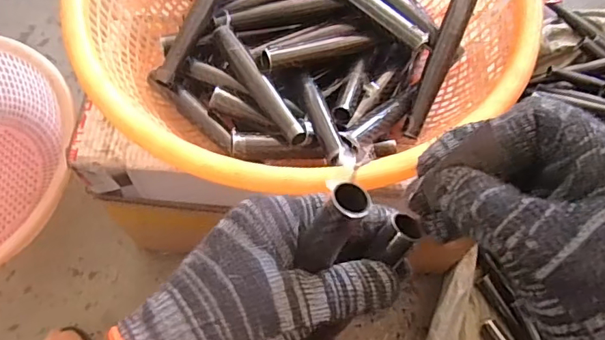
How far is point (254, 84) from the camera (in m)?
0.445
